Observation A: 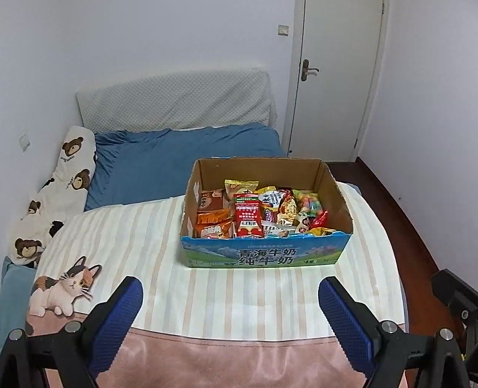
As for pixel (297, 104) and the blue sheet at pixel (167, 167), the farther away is pixel (297, 104).
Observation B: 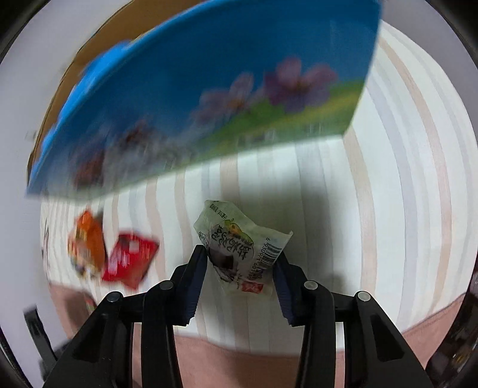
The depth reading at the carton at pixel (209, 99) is 0.2ft.
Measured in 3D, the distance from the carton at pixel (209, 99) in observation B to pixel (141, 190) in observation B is 0.5ft.
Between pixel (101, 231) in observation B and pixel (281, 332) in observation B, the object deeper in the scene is pixel (101, 231) in observation B.
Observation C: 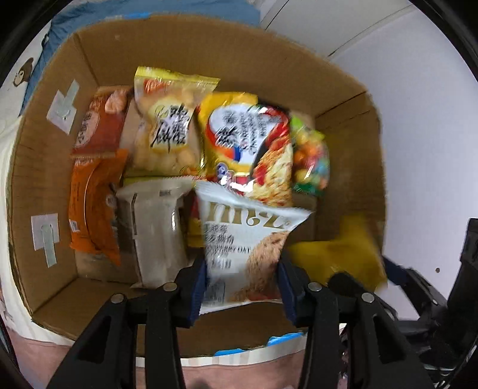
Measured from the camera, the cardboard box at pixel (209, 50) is 0.4ft away.
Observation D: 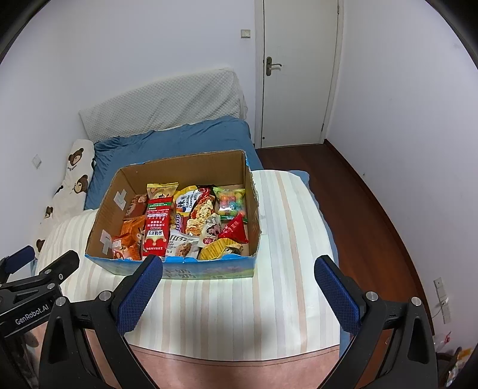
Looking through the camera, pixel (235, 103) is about 4.8ft away.
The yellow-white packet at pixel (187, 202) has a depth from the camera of 1.4ft.
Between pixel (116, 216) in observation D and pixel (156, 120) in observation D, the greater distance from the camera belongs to pixel (156, 120) in observation D.
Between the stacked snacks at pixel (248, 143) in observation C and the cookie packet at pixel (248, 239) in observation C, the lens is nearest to the cookie packet.
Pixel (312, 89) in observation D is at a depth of 5.0ft.
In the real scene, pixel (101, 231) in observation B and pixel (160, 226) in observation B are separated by 0.3ft, point to point.
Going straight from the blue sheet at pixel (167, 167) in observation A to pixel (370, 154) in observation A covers 6.4ft.
